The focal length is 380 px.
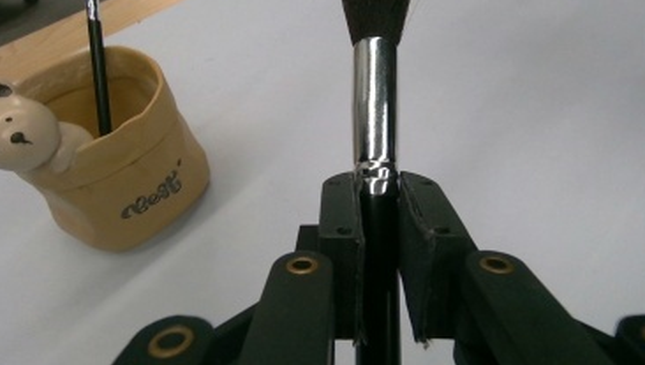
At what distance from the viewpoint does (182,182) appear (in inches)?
8.22

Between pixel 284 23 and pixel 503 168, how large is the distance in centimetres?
21.8

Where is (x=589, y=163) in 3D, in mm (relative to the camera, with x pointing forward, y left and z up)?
(234, -170, 12)

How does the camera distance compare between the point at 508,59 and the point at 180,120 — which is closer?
the point at 180,120

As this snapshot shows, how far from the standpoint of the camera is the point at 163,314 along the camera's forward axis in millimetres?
198

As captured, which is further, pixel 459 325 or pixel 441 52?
pixel 441 52

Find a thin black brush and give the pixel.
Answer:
[97,52]

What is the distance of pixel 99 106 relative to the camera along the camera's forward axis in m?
0.197

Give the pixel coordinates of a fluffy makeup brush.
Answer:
(374, 69)

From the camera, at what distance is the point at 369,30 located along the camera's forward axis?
9.3 centimetres

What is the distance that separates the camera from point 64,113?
0.204 m

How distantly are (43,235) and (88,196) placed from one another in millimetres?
80

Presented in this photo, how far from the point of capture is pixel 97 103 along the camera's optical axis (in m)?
0.196

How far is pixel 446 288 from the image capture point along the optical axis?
0.074 m

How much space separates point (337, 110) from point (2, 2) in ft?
6.073

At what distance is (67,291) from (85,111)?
0.096m

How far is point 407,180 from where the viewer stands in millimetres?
88

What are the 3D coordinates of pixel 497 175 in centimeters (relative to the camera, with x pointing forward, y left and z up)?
(23.3, -10.9, 0.4)

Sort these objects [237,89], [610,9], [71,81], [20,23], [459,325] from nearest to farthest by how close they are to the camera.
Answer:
[459,325], [71,81], [237,89], [610,9], [20,23]
